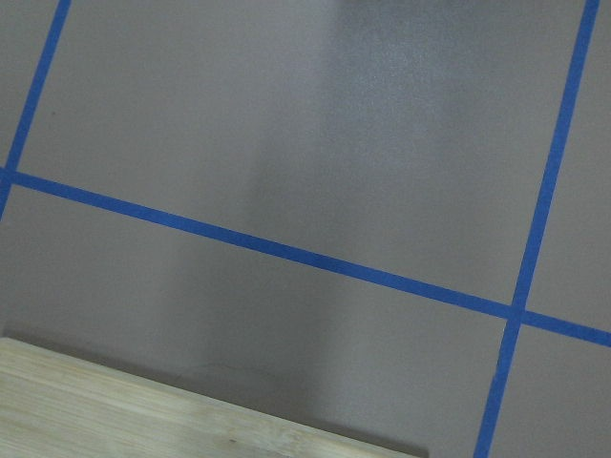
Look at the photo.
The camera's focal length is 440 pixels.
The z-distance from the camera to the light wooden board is 31 centimetres.
